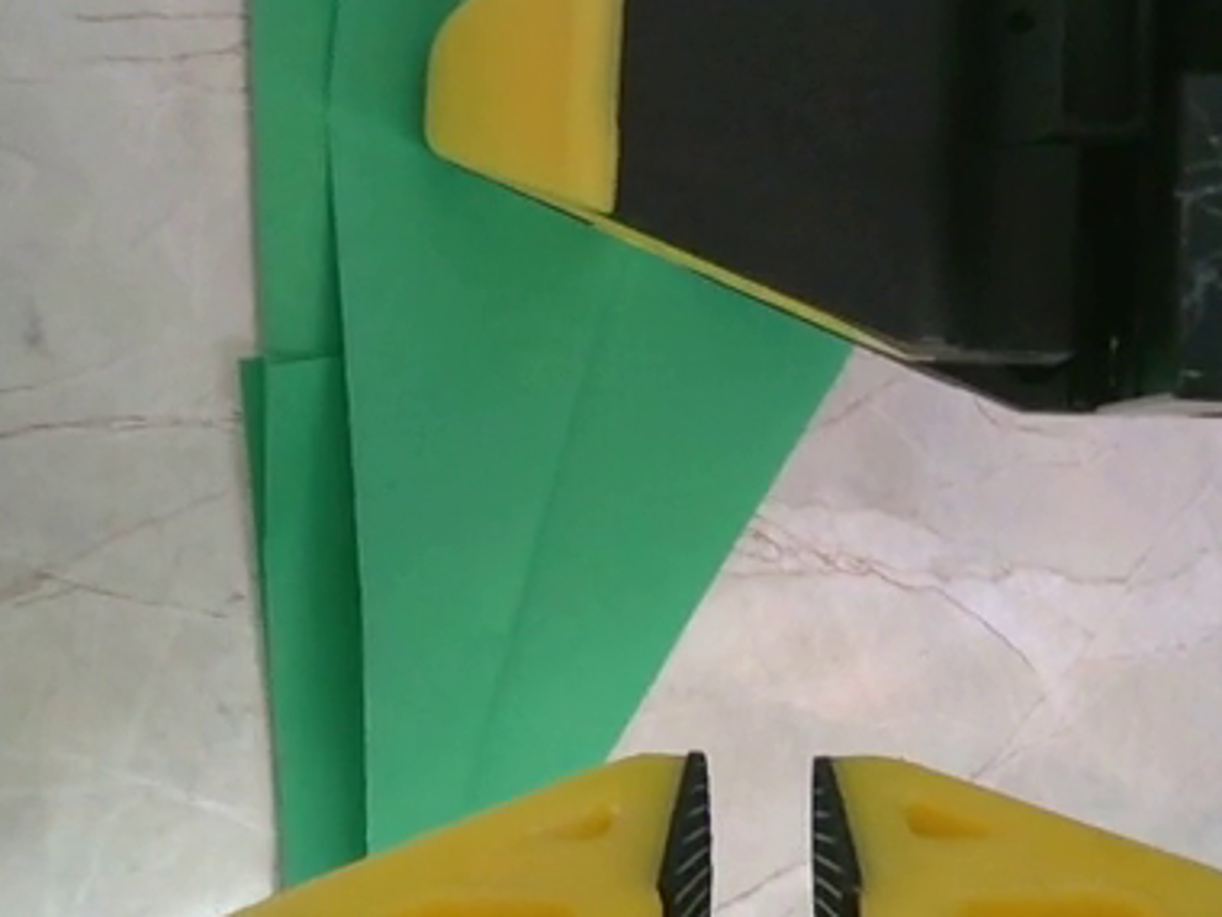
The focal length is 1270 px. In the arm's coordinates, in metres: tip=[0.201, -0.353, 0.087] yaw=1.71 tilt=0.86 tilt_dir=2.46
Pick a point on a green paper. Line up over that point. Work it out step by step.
Green paper: pixel (580, 416)
Spot straight below the gripper: (366, 691)
Offset right in the picture: about 0.028 m
Offset up in the picture: about 0.031 m
Picture right, in the arm's axes = (cos(yaw), sin(yaw)) = (cos(1.71), sin(1.71)) = (-0.139, 0.990)
Picture up, in the arm's axes = (-sin(yaw), cos(yaw)) = (-0.990, -0.139)
Move = offset right * picture right + offset up * picture up = 0.028 * (-0.139, 0.990) + 0.031 * (-0.990, -0.139) = (-0.035, 0.023) m
Target = tip + move = (0.201, -0.353) + (-0.035, 0.023) = (0.166, -0.330) m
Distance to move = sqrt((-0.035)^2 + 0.023^2) = 0.042 m
Already lined up (within 0.02 m)? 0.042 >= 0.02, so no
